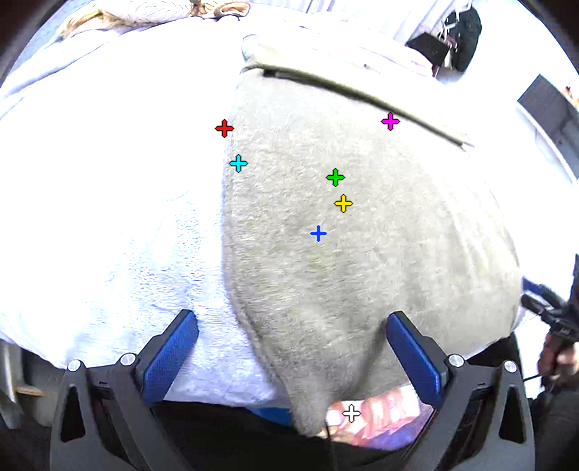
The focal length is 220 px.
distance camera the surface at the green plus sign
144 millimeters
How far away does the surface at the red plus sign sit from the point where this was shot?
140 millimeters
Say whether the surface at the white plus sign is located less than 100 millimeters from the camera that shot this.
no
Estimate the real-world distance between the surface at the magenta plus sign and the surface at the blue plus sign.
215 millimeters
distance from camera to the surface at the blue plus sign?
120 millimeters
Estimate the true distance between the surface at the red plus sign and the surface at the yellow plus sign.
100 millimeters
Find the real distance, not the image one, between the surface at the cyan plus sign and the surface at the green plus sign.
64 millimeters
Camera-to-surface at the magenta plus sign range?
227 millimeters
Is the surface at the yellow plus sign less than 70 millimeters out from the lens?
no
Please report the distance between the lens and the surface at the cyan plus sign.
124 millimeters
